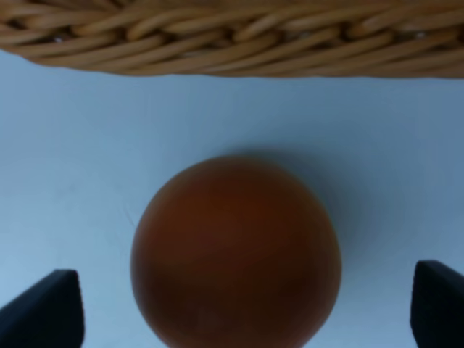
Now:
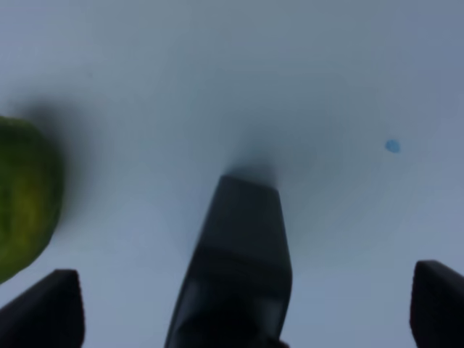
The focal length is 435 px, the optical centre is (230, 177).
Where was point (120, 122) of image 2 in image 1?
out of view
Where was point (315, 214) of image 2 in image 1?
out of view
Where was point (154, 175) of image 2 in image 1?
out of view
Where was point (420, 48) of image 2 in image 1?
out of view
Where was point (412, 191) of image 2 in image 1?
out of view
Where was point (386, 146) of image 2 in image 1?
out of view
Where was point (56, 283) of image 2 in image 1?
on the gripper
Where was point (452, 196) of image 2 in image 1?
out of view
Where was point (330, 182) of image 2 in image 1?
out of view
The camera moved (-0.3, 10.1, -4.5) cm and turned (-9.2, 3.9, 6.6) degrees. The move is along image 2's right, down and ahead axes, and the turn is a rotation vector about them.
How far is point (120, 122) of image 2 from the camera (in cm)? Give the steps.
In image 1: out of view, so can't triangulate
Depth by eye: about 23.1 cm
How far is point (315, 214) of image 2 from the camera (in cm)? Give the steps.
In image 1: out of view, so can't triangulate
Depth by eye: about 24.0 cm
